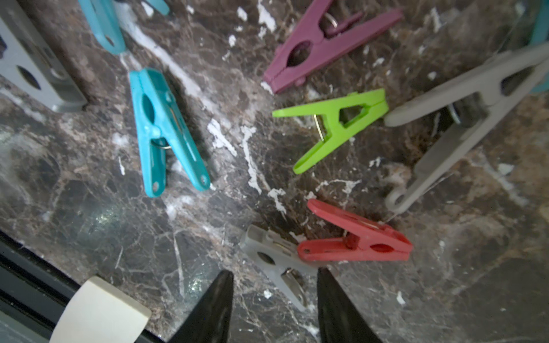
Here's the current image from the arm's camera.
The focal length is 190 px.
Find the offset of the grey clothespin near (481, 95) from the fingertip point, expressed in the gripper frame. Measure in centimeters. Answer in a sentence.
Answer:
For the jaws to reach the grey clothespin near (481, 95), they need to travel 7.9cm right, 7.9cm up and 1.6cm forward.
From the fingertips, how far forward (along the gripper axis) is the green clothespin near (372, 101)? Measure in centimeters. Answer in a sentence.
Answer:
The remaining forward travel before the fingers are even with the green clothespin near (372, 101) is 2.2cm.
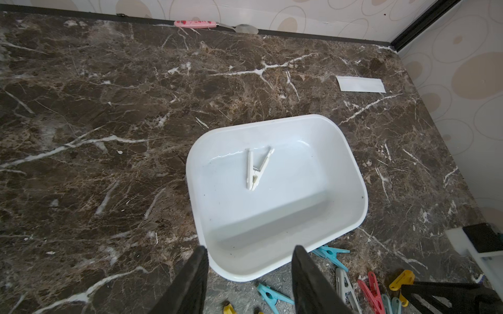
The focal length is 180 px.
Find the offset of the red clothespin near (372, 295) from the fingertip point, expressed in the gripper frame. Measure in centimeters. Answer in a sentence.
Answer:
For the jaws to reach the red clothespin near (372, 295), they need to travel 19.9cm right, 22.3cm down and 9.5cm forward.
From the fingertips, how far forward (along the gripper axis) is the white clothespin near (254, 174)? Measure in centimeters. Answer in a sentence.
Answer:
The remaining forward travel before the fingers are even with the white clothespin near (254, 174) is 16.7cm.
